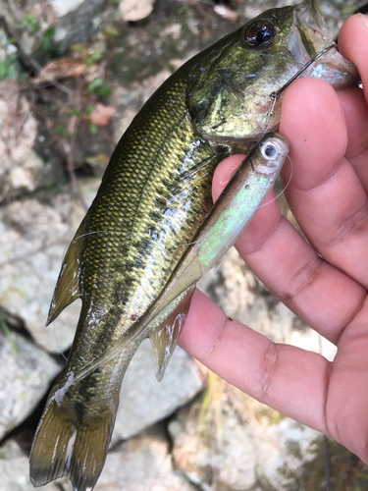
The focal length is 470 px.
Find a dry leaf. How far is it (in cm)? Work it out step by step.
Location: (62, 70)
Edge pixels: (34, 79), (93, 68)
Span in the image = sqrt((93 - 34)^2 + (79 - 68)^2) = 60 px
Real span ≈ 6.0 cm
Distance = focal length * real span / span in the image = 470 * 6.0 / 60 = 47.0 cm
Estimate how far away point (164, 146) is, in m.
0.268
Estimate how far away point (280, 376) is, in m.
0.297
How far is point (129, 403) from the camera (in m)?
0.451
